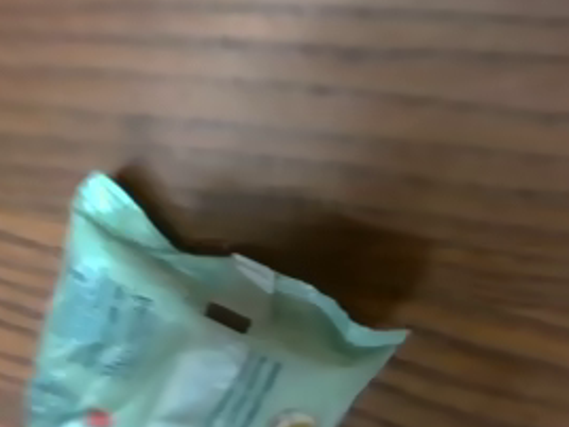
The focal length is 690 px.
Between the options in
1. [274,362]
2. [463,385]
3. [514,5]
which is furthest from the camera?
[463,385]

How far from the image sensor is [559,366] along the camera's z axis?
0.174 metres

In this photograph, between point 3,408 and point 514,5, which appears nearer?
point 514,5

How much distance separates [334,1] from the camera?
0.525 ft

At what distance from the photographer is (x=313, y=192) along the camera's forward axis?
17.0 centimetres

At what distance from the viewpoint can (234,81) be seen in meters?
0.166

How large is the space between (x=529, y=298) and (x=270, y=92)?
0.257ft

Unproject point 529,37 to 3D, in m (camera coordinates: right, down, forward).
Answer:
(0.053, -0.039, 0.158)

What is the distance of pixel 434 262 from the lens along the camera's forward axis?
171mm

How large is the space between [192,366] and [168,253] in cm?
3.4

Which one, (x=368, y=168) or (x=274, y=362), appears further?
(x=368, y=168)

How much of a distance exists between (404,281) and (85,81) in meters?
0.093

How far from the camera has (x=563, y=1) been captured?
0.511 ft

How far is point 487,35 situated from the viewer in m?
0.159

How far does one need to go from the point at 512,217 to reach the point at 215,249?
0.233ft

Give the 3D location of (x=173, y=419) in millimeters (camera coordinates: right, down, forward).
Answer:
(-22, 40, 133)

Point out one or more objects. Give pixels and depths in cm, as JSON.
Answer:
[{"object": "teal packet", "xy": [183, 413], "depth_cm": 13.3}]

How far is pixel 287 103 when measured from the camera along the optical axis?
166 millimetres
